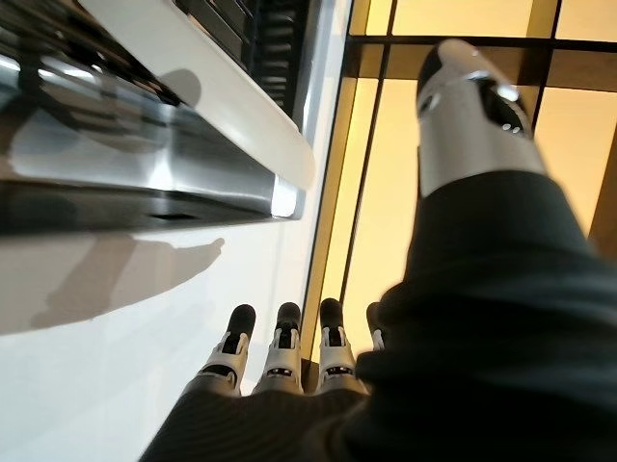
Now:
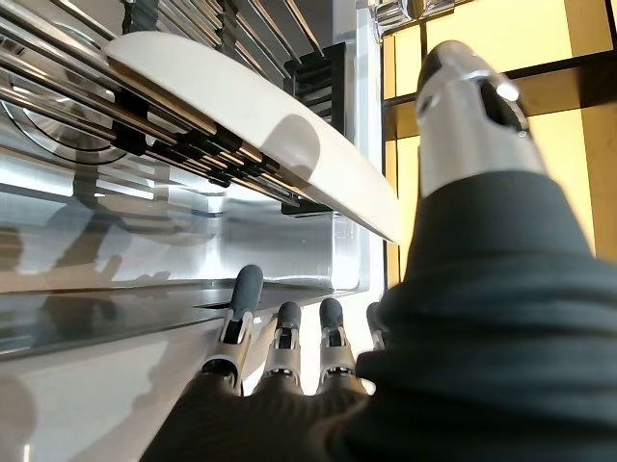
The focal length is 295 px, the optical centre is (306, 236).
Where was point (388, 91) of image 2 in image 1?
[355, 28]
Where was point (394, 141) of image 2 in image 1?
[354, 79]
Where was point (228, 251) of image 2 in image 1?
[179, 164]
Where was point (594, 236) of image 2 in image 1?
hidden
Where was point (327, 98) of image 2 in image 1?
[288, 24]
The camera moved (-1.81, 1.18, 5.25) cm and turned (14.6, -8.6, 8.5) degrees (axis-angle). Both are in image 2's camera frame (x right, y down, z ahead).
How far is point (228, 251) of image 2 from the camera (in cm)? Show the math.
In image 1: (179, 164)
Lens distortion: small
Without the rotation = (179, 164) rotated by (-14.6, 8.6, -8.5) degrees = (228, 257)
Shift in y = 257 − 251 = 6 px, too small to triangulate
Depth by eye ≈ 38.8 cm
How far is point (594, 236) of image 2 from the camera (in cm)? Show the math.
In image 1: hidden, so can't triangulate
Depth by eye ≈ 35.8 cm
